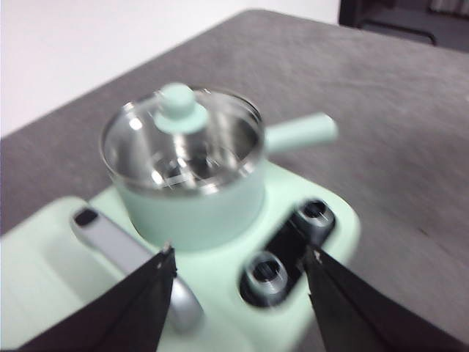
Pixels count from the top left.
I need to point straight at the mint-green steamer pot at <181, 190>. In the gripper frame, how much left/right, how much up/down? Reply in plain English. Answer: To center the mint-green steamer pot at <181, 190> on the tool axis, the gripper moves 4.8 centimeters to the left and 3.3 centimeters down.
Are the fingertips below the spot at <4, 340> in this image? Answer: Nope.
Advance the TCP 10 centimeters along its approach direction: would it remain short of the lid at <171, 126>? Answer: yep
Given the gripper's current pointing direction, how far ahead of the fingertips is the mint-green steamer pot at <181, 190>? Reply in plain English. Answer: The mint-green steamer pot at <181, 190> is 14.2 centimeters ahead.
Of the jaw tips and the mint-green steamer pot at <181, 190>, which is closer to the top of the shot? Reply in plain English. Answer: The mint-green steamer pot at <181, 190> is closer to the top edge than the jaw tips.
